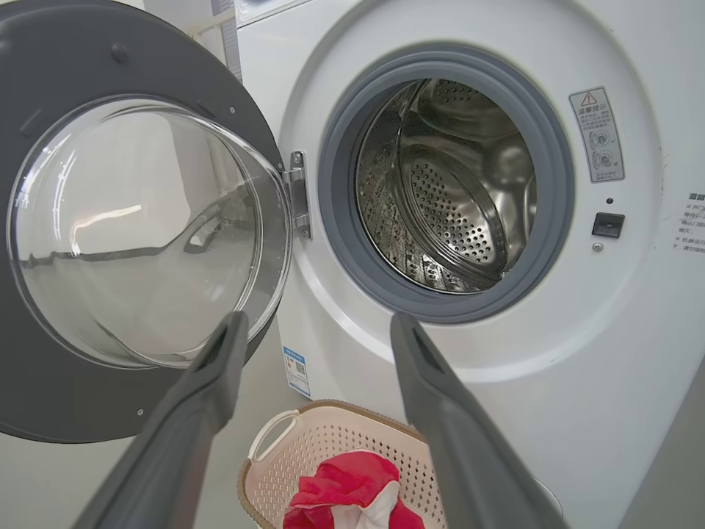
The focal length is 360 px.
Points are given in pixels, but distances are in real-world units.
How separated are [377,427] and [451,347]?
0.175 metres

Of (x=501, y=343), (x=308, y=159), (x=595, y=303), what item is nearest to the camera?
(x=595, y=303)

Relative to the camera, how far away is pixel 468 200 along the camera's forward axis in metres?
0.745

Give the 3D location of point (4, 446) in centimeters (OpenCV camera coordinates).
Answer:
(-68.4, 36.2, 60.3)

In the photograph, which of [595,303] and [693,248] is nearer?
[693,248]

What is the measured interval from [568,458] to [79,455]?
0.798 m

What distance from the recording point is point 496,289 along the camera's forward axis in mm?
435

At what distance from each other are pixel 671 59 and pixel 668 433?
1.070 ft

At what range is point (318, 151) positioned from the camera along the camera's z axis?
1.698 ft

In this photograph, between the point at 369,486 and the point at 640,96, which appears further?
the point at 369,486

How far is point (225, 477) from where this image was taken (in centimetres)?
58.5

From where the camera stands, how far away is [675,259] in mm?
315

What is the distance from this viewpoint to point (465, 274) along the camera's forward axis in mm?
783

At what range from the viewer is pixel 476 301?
455 millimetres

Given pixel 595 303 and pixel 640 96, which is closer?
pixel 640 96

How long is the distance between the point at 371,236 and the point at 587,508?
0.450 meters

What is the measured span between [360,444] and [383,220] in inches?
15.35

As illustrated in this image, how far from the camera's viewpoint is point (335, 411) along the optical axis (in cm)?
57.6

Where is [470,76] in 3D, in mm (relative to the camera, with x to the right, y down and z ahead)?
(115, -185, 365)

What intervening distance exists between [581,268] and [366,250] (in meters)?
0.296

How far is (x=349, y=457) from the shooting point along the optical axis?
466 mm

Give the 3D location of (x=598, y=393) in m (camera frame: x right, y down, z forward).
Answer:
(0.246, 0.130, 0.388)

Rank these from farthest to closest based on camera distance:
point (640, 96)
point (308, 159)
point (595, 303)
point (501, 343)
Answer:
1. point (308, 159)
2. point (501, 343)
3. point (595, 303)
4. point (640, 96)
